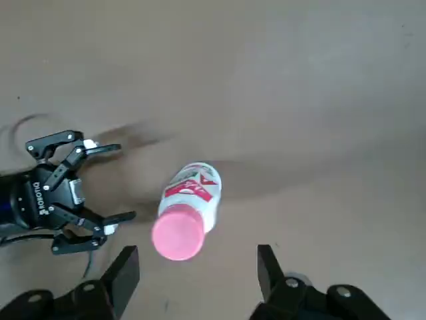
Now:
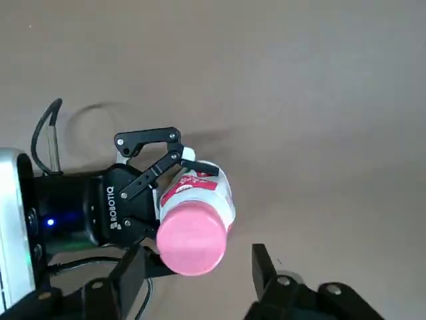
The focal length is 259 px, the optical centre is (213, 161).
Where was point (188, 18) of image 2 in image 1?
[173, 32]
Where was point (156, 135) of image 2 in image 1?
moved
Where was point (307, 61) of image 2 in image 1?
[286, 59]
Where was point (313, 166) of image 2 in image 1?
[298, 155]
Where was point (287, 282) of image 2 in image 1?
on the gripper
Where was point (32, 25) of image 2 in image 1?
[42, 55]
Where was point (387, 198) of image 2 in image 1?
[370, 178]
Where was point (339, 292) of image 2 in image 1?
on the gripper
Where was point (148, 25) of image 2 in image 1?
[139, 42]
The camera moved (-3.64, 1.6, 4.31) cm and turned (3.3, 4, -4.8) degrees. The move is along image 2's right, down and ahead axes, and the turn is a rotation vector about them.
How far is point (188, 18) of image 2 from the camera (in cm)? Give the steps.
Same point in image 1: (173, 32)
Lens distortion: small
With the camera's turn undone = (173, 32) rotated by (-3.3, -4, 4.8) degrees = (166, 45)
Shift in y = 45 - 18 = 27 px
Pixels from centre = 45 - 161 = -116 px
Depth = (focal length · move down - pixels from centre · move ahead) / shift = (259 · 1.6 - (-116) · 4.31) / 27 = (414.4 - (-499.96)) / 27 = 914.36 / 27 = 33.9 cm
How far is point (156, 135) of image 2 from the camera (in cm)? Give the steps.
Same point in image 1: it moved, so can't triangulate
Depth by eye ≈ 24.8 cm
